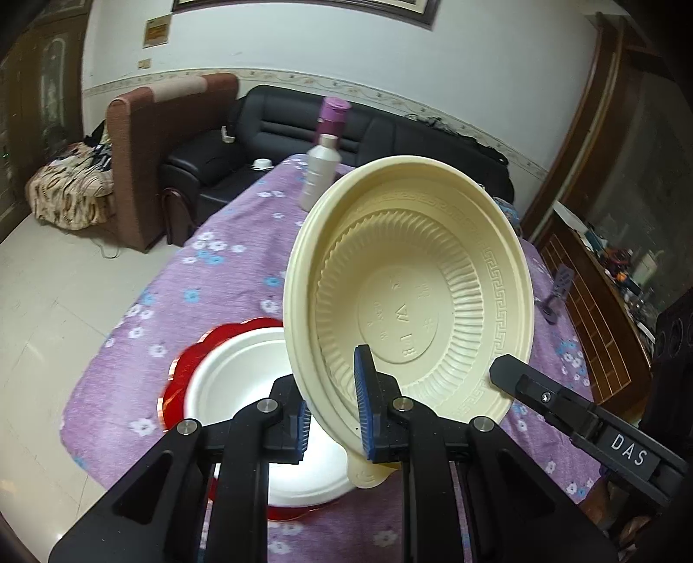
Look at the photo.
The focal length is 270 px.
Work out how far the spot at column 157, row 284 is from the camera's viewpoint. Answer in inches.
12.5 inches
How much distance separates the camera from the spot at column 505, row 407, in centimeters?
11.3 centimeters
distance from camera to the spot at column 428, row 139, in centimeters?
136.6 centimeters
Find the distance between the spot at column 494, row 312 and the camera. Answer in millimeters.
145 millimeters
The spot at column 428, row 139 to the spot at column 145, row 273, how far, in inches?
71.1 inches
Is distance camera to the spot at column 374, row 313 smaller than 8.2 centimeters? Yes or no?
no
